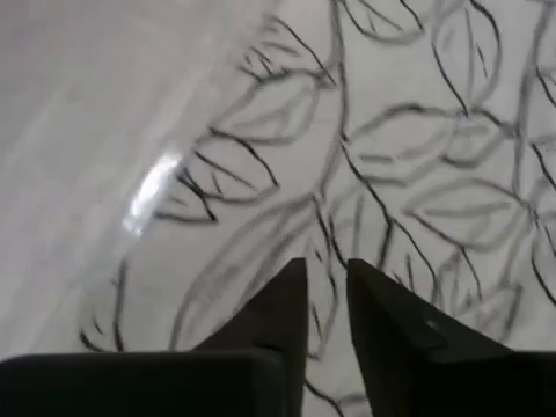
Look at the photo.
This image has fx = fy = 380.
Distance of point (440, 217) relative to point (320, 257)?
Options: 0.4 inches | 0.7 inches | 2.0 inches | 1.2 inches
2.0 inches
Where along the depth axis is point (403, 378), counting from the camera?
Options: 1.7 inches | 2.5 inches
2.5 inches
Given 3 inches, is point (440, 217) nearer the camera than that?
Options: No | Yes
No
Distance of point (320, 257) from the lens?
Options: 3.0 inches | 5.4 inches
5.4 inches
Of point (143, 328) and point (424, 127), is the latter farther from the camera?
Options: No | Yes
Yes
